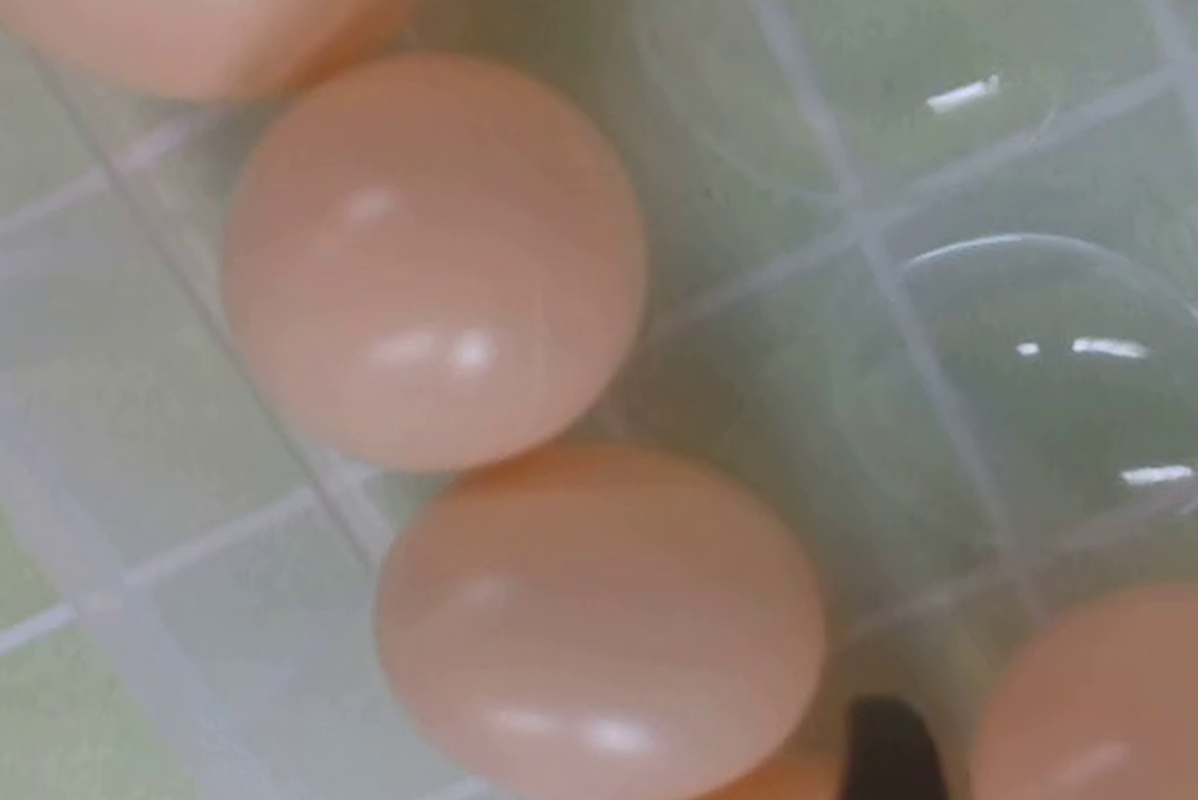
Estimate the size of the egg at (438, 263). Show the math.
Real size ≈ 4.4 cm
Edge pixels: (225, 263), (644, 263)
Apparent size = 644 - 225 = 419 px
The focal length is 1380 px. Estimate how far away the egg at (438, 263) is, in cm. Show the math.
Distance from the camera = focal length * real size / apparent size = 1380 * 4.4 / 419 = 14.5 cm
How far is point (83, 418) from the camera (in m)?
0.20
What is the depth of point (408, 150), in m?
0.14
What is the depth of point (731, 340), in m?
0.18
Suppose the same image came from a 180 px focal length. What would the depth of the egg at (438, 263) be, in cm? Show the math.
Distance from the camera = focal length * real size / apparent size = 180 * 4.4 / 419 = 1.9 cm
